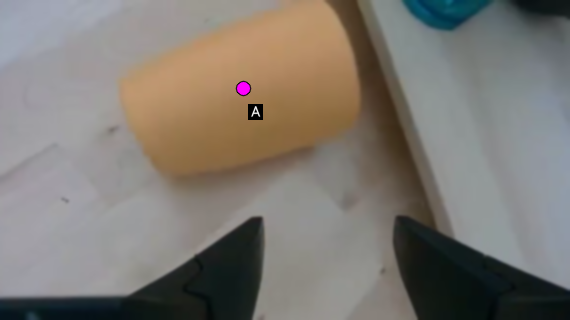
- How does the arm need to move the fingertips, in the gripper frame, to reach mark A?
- 0.036 m left / 0.045 m up / 0.047 m forward
